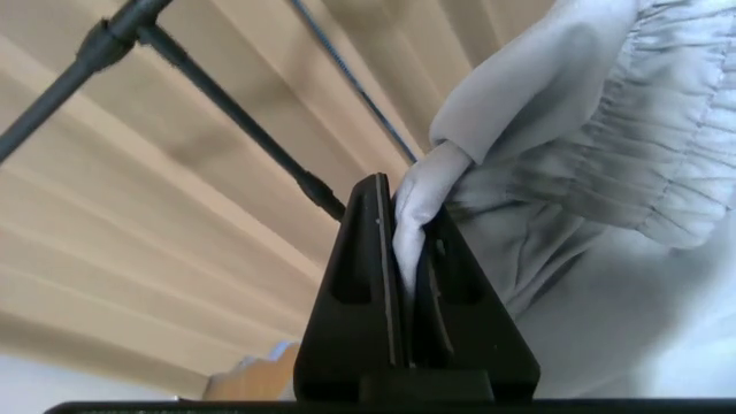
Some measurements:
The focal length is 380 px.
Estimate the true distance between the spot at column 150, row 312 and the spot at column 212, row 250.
39.6 centimetres.
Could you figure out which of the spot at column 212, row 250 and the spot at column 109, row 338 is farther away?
The spot at column 109, row 338.
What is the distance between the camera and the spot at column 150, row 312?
123.2 centimetres.
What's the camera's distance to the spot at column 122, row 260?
102.8 centimetres.
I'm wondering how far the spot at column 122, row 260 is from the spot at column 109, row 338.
46.8 centimetres.
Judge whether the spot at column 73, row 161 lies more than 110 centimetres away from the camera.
No.
